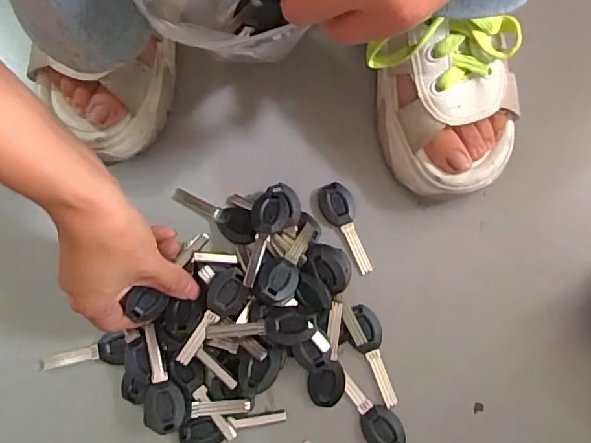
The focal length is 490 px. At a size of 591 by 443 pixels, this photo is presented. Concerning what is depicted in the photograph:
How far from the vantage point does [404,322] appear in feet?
1.208

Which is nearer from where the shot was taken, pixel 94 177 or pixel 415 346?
pixel 94 177

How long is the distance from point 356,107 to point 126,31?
0.213 m

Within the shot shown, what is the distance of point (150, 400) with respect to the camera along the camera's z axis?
33.5 centimetres

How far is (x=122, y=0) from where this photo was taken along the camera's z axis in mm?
248

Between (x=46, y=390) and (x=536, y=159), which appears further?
(x=536, y=159)

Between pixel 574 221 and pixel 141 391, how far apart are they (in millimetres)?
356

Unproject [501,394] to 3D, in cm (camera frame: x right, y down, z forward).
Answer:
(14.9, 12.5, 35.7)

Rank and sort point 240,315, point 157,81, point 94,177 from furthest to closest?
point 157,81 > point 240,315 > point 94,177

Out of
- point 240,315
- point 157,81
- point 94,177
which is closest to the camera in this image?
point 94,177

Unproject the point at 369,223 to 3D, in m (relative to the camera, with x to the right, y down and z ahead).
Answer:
(0.057, 0.002, 0.382)

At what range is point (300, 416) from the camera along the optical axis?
1.153ft

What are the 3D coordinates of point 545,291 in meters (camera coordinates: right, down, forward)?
(0.192, 0.054, 0.379)

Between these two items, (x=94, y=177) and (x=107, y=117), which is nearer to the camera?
(x=94, y=177)

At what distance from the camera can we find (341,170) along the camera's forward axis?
0.392 metres

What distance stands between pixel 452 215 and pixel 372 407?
158mm

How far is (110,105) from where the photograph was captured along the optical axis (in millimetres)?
352

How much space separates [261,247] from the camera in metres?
0.348

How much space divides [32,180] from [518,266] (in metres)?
0.338

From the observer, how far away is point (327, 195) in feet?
1.257

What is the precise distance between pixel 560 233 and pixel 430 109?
154 mm

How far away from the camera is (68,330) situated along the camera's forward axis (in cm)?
36.4

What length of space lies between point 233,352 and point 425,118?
0.696 ft
